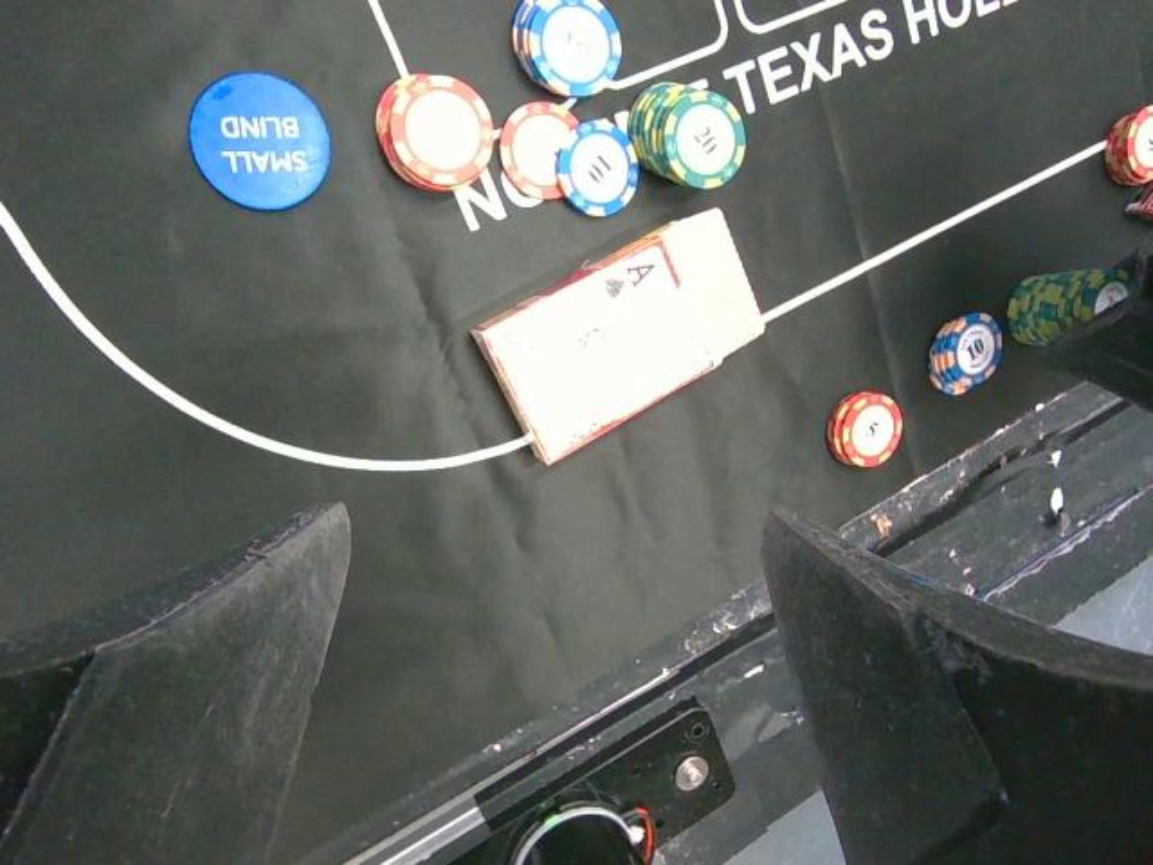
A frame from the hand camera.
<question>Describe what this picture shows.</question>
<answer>A gripper's two dark fingers are over a black Texas Hold'em mat holding stacks of poker chips, a blue small blind button and some playing cards.</answer>
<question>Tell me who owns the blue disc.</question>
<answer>Can't tell from the photo.</answer>
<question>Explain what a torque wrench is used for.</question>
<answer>It tightens bolts or nuts to a specific torque.</answer>
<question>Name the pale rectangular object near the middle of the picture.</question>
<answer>A stack of playing cards</answer>
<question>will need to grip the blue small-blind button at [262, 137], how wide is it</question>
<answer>2.0 inches</answer>
